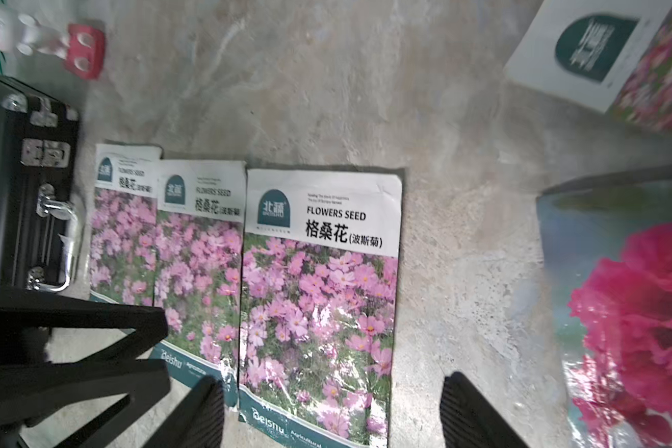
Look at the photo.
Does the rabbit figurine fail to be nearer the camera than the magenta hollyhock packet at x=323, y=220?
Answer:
yes
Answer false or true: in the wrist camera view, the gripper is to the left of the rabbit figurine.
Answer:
false
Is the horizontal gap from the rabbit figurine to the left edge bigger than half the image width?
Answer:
no
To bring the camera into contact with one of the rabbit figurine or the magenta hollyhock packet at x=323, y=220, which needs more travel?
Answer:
the rabbit figurine
